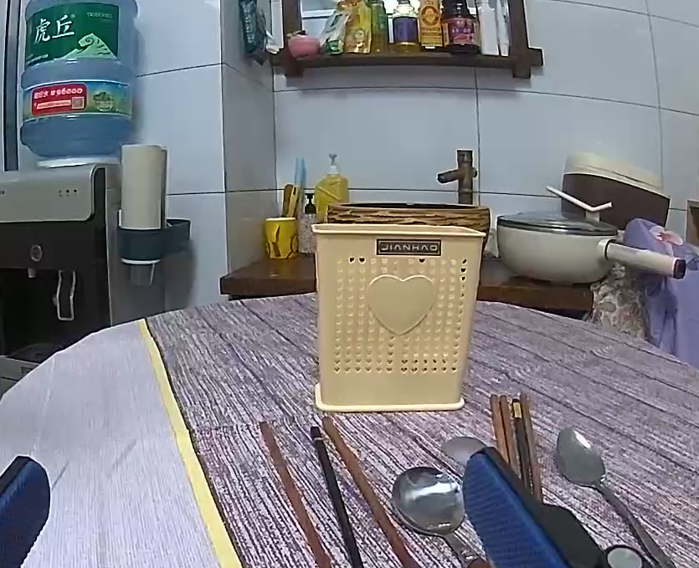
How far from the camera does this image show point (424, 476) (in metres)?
0.292

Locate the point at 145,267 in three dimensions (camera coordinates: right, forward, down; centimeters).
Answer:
(-39.7, 94.8, -3.5)

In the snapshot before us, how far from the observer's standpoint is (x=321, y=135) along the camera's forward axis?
1442mm

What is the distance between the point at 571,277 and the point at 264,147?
2.807 feet

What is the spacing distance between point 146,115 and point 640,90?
137.9 centimetres

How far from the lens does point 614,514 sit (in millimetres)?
276

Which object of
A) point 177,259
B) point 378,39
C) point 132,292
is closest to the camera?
point 132,292

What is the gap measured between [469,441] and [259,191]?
106.6 centimetres

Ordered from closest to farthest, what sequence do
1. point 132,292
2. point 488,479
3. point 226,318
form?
point 488,479 → point 226,318 → point 132,292

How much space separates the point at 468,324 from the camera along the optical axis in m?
0.427

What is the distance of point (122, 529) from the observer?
0.248 m

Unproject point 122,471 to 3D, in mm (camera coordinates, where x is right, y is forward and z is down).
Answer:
(-152, 310, 129)

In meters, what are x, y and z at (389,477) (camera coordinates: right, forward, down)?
(0.030, 0.328, 0.128)

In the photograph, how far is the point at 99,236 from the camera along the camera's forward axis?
876 mm

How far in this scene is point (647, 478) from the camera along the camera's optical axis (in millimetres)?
312

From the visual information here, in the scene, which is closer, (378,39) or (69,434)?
(69,434)

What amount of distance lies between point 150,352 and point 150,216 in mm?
458

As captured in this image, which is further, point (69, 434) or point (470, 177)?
point (470, 177)

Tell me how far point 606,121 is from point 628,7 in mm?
389

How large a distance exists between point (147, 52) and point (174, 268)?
1.739 ft

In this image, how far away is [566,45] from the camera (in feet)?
4.251

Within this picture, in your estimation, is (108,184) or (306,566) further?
(108,184)

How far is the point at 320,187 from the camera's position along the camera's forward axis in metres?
1.392
